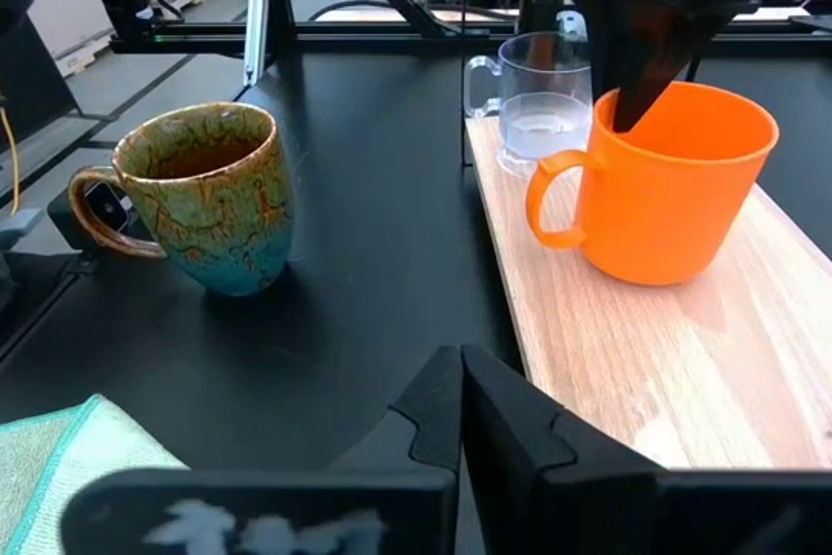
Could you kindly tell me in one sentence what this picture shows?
A black gripper is in the foreground of a dark work surface with a glazed green, brown and blue mug on the left, a clear mug and an orange mug on a light wooden board on the right, and a pale green cloth in the lower left corner.
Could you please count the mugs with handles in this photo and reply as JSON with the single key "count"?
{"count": 3}
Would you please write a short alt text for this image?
Three mugs, one glazed, one clear and one orange, seen from a robot gripper's camera.
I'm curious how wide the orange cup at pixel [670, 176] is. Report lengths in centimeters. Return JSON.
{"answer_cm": 8.2}
